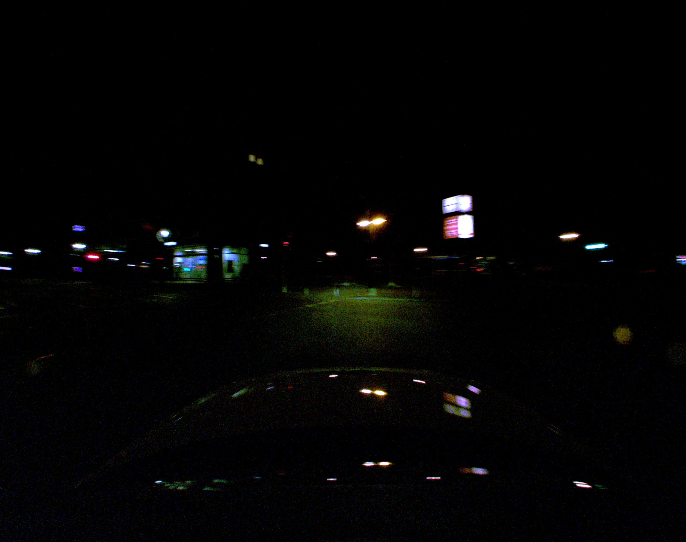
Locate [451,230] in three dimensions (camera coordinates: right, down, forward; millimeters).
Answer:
(5779, -2142, 14262)

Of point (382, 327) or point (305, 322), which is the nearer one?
point (382, 327)

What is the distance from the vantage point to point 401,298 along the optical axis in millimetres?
10824

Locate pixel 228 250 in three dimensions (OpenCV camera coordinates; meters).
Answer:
(-12.55, -1.97, 26.91)

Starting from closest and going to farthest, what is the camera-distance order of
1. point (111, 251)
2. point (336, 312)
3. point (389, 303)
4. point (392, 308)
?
1. point (336, 312)
2. point (392, 308)
3. point (389, 303)
4. point (111, 251)

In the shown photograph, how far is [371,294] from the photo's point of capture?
1201cm

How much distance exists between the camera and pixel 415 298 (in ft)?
34.9

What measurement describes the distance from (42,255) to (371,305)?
81.0 meters

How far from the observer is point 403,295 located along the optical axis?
36.5 feet

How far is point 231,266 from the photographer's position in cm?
2592

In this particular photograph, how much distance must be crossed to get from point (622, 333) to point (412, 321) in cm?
442

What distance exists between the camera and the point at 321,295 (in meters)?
12.5

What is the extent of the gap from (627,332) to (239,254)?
27.2 metres

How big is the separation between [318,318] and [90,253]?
48.3 metres

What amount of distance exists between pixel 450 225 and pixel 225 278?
817 inches

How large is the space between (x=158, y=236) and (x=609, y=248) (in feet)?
167

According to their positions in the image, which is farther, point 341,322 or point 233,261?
point 233,261

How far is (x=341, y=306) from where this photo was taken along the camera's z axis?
953 centimetres

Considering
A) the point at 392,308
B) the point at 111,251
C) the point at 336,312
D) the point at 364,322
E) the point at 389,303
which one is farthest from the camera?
the point at 111,251

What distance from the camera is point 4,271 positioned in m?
46.8

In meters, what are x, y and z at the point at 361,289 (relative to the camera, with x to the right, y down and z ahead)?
(0.79, 1.14, 14.52)

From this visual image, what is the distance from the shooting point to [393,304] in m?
9.85

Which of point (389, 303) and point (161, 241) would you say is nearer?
point (389, 303)
